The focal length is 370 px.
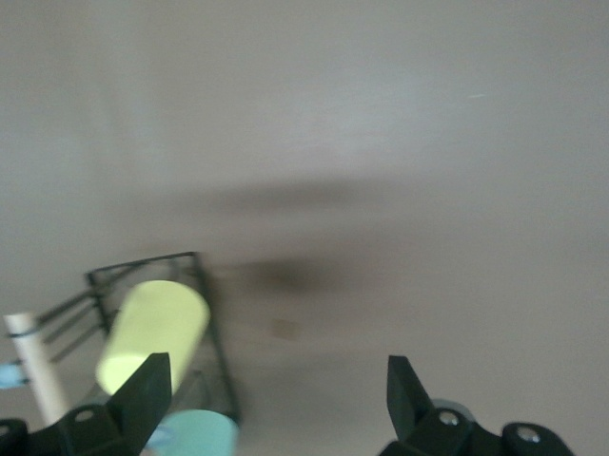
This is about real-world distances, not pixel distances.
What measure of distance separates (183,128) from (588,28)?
1.362 feet

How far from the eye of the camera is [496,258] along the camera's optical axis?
40.1 cm

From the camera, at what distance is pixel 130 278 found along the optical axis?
0.43 m

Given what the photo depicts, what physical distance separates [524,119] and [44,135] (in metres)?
0.51

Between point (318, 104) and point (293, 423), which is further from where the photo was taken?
point (293, 423)

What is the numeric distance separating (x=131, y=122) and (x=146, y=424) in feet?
1.15

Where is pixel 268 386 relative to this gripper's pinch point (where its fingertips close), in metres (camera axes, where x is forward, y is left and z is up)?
(0.285, 0.036, -0.132)

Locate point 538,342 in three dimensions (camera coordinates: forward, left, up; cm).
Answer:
(41.7, -26.5, -13.0)

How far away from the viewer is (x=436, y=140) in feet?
1.25

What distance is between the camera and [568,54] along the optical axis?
0.36 metres

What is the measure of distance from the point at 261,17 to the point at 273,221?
20.9 centimetres

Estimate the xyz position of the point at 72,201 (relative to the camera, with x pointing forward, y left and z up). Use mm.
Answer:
(416, 267, 32)

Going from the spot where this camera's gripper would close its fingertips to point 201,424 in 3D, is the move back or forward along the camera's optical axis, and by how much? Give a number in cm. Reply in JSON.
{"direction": "forward", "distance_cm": 17.0}

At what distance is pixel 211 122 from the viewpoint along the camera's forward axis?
0.39m

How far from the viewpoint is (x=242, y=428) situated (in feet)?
1.52

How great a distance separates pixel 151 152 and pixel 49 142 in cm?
11.6

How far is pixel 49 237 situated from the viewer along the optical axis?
426mm

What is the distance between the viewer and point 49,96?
39.4cm

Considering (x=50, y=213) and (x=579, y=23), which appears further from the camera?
(x=50, y=213)

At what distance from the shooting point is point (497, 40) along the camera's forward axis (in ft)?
1.18

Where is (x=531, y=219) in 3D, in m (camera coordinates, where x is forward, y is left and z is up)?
(0.391, -0.240, 0.010)

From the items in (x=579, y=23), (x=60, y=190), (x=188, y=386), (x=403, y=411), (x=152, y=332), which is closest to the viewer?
(x=403, y=411)

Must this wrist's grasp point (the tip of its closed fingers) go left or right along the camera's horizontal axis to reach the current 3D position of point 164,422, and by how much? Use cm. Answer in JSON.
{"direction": "left", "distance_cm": 10.8}

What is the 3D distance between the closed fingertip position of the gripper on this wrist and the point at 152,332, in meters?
0.18

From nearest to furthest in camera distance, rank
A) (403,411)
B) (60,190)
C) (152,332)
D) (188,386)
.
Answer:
(403,411)
(152,332)
(60,190)
(188,386)

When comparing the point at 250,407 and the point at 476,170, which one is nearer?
the point at 476,170

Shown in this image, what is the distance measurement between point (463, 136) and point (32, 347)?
417mm
